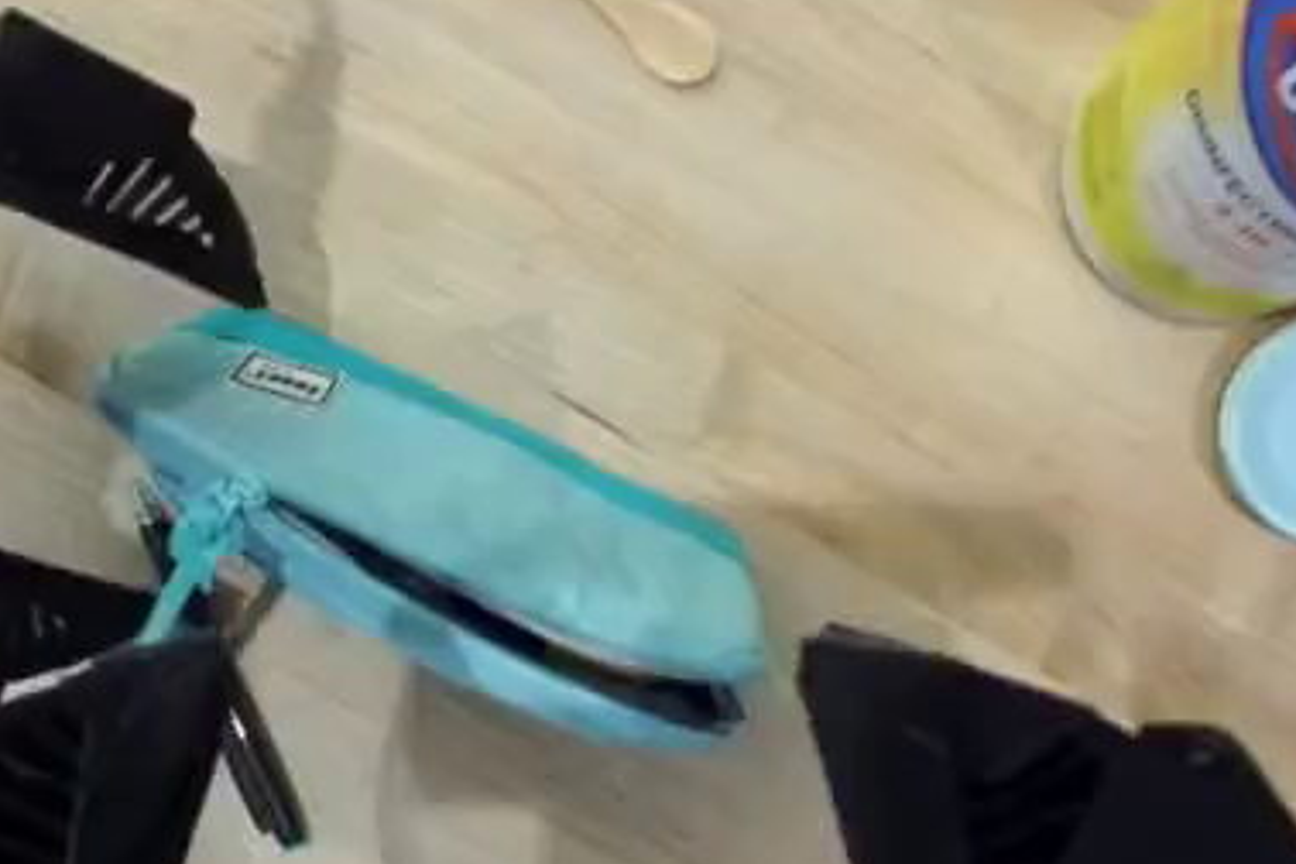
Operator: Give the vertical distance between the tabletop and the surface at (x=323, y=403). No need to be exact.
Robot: Its height is 49mm.
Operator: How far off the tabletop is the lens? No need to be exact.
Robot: The camera is at 453mm.
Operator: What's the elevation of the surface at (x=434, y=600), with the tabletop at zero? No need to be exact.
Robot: Its height is 90mm.
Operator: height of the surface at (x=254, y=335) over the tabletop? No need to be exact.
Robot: Its height is 29mm.
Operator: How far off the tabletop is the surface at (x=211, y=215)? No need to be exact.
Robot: It's 94mm up.
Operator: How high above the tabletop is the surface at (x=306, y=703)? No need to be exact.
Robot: Its height is 0mm.
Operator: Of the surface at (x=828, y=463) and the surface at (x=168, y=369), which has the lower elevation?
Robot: The surface at (x=828, y=463) is lower.
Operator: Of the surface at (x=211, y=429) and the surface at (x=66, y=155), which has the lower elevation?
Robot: It's the surface at (x=211, y=429).
